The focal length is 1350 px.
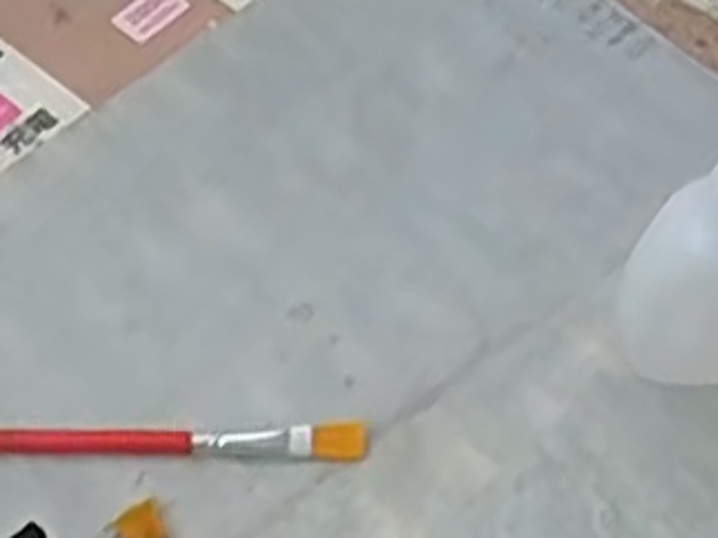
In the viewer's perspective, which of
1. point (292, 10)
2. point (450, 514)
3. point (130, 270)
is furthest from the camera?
point (292, 10)

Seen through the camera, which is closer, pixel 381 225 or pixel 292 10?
pixel 381 225

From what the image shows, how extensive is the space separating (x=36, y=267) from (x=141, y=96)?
67mm

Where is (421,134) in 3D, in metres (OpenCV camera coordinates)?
(0.019, -0.041, 0.410)

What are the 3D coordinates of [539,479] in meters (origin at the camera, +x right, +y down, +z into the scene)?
(0.046, 0.054, 0.346)

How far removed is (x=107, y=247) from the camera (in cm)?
38.9

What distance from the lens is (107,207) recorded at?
1.299 ft

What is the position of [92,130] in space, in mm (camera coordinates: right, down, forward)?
(-82, -43, 413)

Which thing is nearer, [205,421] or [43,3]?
[205,421]

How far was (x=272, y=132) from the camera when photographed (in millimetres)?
411

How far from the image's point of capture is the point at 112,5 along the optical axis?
1.460 ft

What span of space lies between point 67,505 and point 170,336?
54 millimetres

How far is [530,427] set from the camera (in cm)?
35.5

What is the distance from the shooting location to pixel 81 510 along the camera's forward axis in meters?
0.349

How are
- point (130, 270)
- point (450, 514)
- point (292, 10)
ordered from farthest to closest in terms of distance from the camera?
point (292, 10) > point (130, 270) > point (450, 514)

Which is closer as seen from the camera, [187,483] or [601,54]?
[187,483]

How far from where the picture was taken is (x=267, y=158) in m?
0.406

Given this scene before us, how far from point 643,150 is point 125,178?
155mm

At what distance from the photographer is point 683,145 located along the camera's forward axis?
0.402m

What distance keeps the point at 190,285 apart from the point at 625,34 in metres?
0.160

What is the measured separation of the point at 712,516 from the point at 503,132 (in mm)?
134

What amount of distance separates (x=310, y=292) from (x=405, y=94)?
0.253 feet

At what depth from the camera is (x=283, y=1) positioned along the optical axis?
0.442 m
